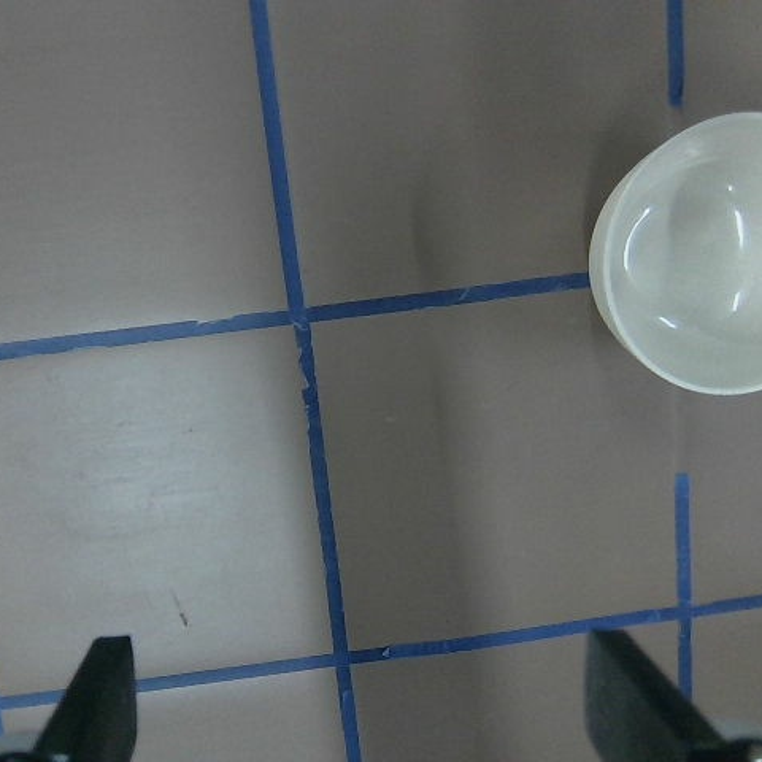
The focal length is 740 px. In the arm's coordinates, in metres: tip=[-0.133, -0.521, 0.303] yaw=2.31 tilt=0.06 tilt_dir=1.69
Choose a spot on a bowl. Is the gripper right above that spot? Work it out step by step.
Bowl: pixel (697, 234)
Spot straight below the gripper: (295, 401)
Offset right in the picture ≈ 0.254 m
Offset up in the picture ≈ 0.100 m
Picture right, in the arm's axes = (cos(yaw), sin(yaw)) = (cos(2.31), sin(2.31)) = (-0.674, 0.739)
Picture up, in the arm's axes = (-sin(yaw), cos(yaw)) = (-0.739, -0.674)
Move = offset right × picture right + offset up × picture up = 0.254 × (-0.674, 0.739) + 0.100 × (-0.739, -0.674) = (-0.245, 0.120) m
Goal = tip + move = (-0.133, -0.521) + (-0.245, 0.120) = (-0.378, -0.401) m
Distance to move = √((-0.245)² + 0.120²) = 0.273 m
Lined up (within 0.02 m)? 0.273 ≥ 0.02, so no
